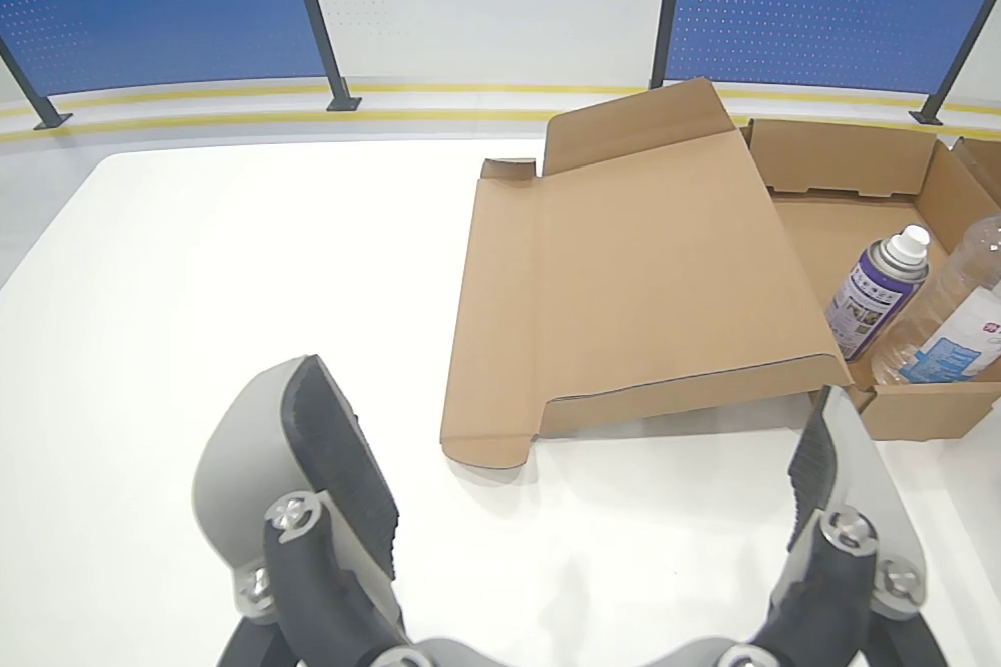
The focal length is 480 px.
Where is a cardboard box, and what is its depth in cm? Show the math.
Pixel: (631, 281)
Endpoints: (459, 310), (782, 228)
Apparent span = √((782 - 459)² + (310 - 228)²) = 333 px
Real span ≈ 26.7 cm
Depth = focal length × real span / apparent span = 480 × 26.7 / 333 = 38.5 cm
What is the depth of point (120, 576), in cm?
27.0
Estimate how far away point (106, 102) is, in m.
2.15
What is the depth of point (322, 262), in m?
0.43
